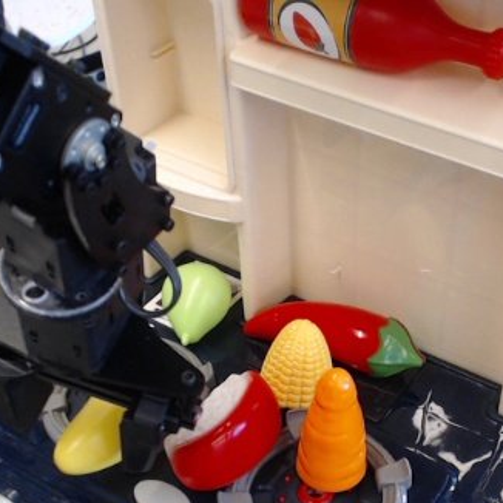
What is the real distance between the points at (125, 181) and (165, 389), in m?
0.093
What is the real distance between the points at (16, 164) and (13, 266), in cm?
8.3
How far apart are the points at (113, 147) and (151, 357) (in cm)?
10.8
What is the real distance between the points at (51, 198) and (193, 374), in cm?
11.0
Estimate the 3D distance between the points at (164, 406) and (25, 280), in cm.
7.5
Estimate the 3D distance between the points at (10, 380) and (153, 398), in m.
0.061
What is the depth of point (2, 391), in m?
0.368
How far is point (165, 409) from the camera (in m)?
0.359
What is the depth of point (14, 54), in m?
0.221
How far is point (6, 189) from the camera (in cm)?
23.4
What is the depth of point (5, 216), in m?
0.287
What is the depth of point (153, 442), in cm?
36.4
